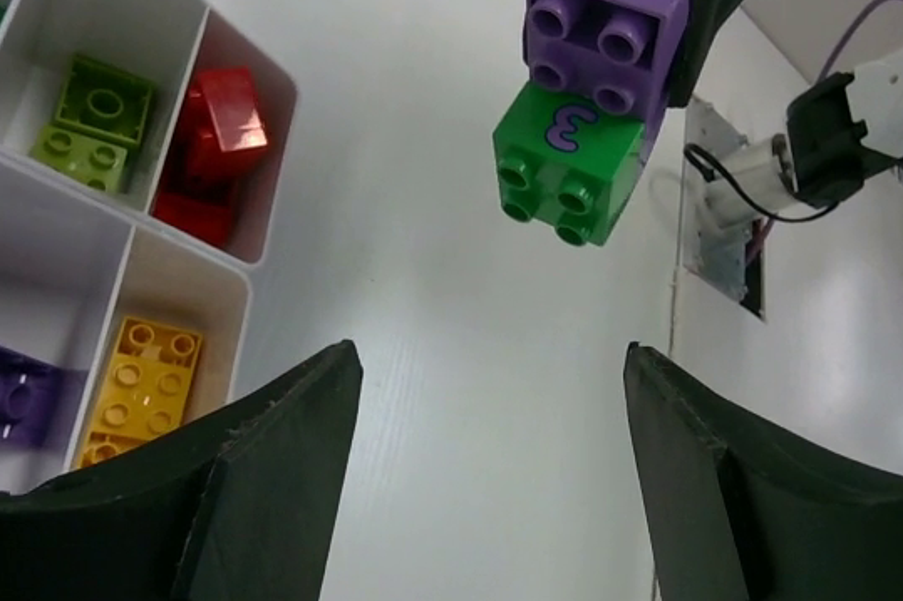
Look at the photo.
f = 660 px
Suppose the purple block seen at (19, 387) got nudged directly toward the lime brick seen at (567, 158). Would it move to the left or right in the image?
right
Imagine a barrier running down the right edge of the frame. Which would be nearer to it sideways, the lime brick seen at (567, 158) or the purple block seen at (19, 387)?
the lime brick
